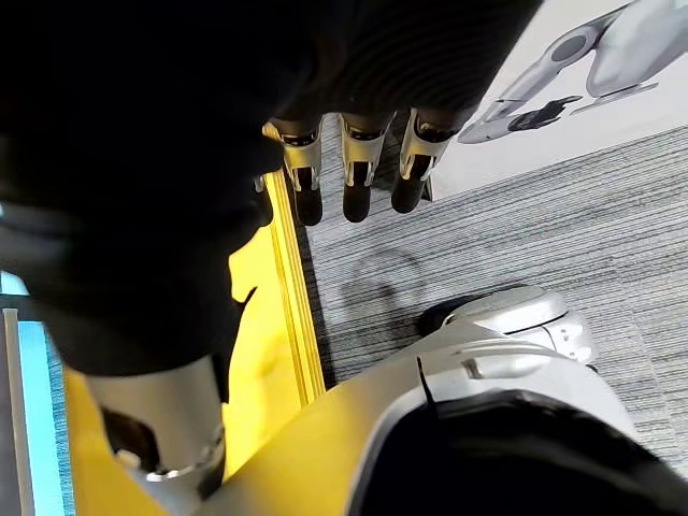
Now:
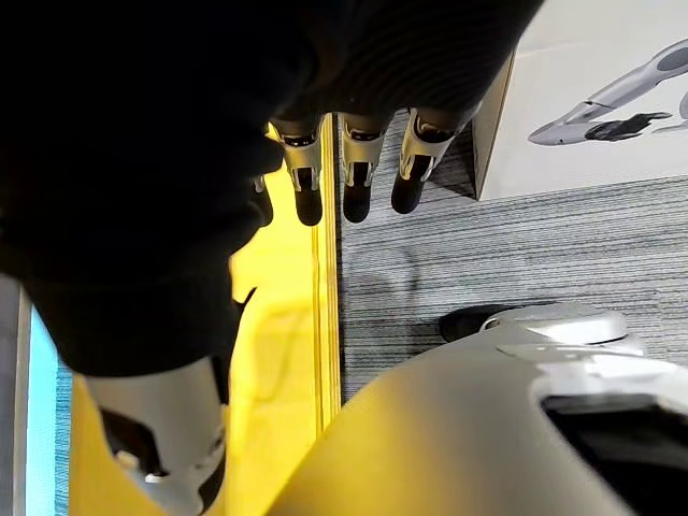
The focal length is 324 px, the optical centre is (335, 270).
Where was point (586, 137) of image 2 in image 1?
[510, 129]
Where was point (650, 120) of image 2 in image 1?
[564, 105]
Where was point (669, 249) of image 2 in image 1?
[616, 217]
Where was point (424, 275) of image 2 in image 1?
[394, 280]
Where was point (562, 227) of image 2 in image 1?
[513, 213]
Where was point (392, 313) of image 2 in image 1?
[371, 321]
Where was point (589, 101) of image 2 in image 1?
[500, 99]
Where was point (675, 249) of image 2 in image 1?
[622, 215]
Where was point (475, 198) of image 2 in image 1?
[429, 199]
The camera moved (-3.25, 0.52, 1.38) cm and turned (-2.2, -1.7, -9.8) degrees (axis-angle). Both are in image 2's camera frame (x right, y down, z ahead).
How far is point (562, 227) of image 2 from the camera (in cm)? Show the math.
Same point in image 1: (513, 213)
Lens distortion: small
Corrected for the turn = (513, 213) rotated by (2.2, 1.7, 9.8) degrees = (535, 232)
Parallax in x = 535 - 562 = -27 px
Pixels from centre = 535 - 335 = 200 px
Depth = (focal length * move right - pixels from centre * move ahead) / parallax = (324 * (-3.25) - 200 * 1.38) / (-27) = (-1053 - 276) / (-27) = -1329 / (-27) = 49.2 cm
